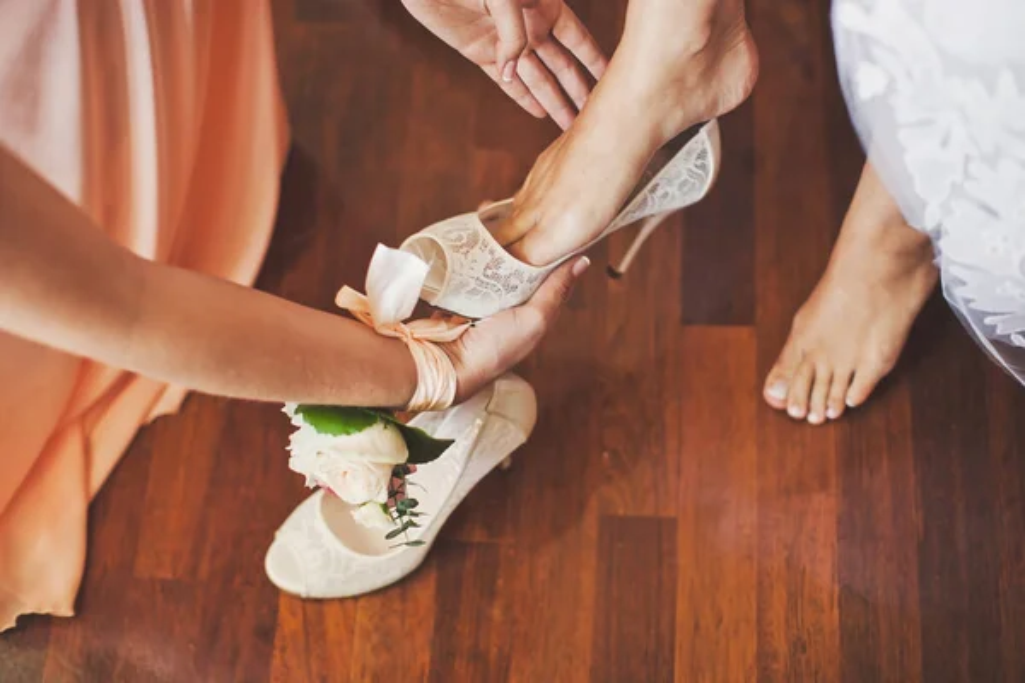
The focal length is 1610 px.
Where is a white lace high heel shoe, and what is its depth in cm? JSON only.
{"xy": [515, 280], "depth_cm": 106.0}
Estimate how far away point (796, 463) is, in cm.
119.9
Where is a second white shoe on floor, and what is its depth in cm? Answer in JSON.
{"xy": [439, 489], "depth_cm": 114.0}
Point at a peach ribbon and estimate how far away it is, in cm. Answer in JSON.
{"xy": [415, 335], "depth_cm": 96.8}
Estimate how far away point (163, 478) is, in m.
1.225
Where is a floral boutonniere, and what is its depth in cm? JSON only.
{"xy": [363, 461], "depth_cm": 91.1}
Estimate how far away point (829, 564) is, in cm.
117.2
